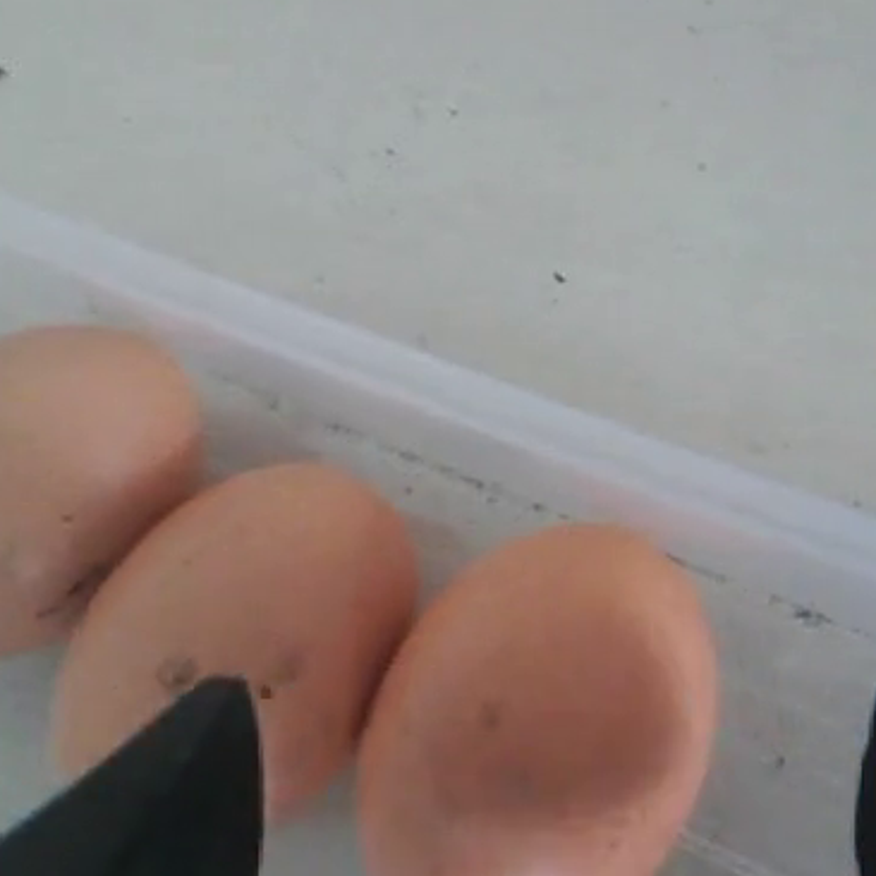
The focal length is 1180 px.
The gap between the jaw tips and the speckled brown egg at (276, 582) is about 2.1 inches.
